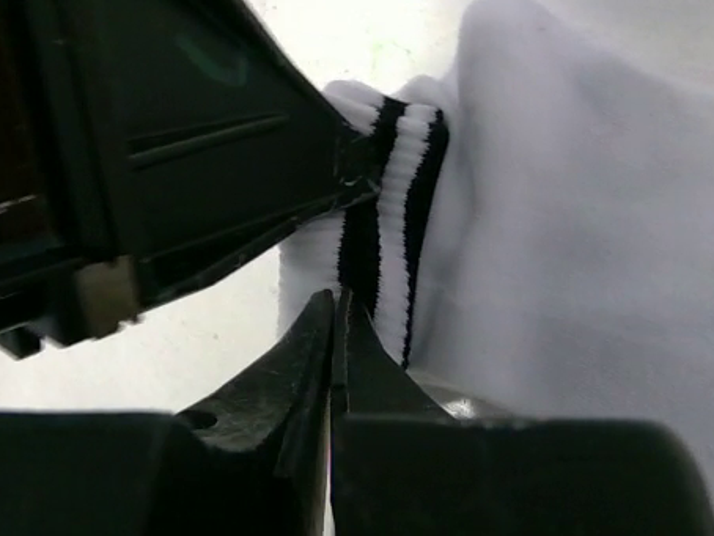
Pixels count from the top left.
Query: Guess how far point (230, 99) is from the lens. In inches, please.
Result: About 4.7 inches.
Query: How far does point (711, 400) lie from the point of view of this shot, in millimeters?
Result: About 117 millimeters.
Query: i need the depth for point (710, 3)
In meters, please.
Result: About 0.126 meters.
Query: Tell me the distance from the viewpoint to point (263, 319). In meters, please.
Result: About 0.207 meters.
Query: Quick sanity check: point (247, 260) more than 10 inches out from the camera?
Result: No.
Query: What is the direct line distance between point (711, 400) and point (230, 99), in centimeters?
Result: About 10.9 centimeters.
